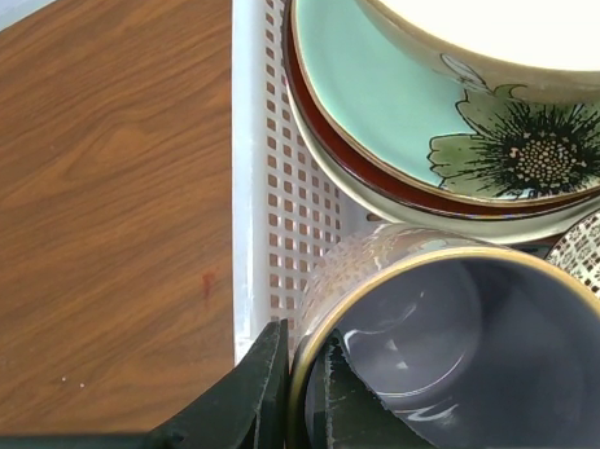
Query: Please report the distance between the lens and the white perforated plastic bin at [250, 133]. No need to be exact.
Result: 258 mm
Query: Is the spot at pixel [344, 299] farther from the camera than the spot at pixel [132, 108], or is it the other way around?
Result: the spot at pixel [132, 108]
Query: Compute the depth of the spot at pixel [463, 88] in camera coordinates. No need to be exact.
Result: 241 mm
Query: Depth comparison between the spot at pixel [301, 423] and the spot at pixel [375, 355]: which is farther?
Result: the spot at pixel [375, 355]
Query: I need to know: is the spot at pixel [220, 387] over 54 mm from the camera? Answer yes or no.
Result: yes
Query: Guess how far the spot at pixel [408, 109] is from the lens. No need to be exact.
Result: 238 mm
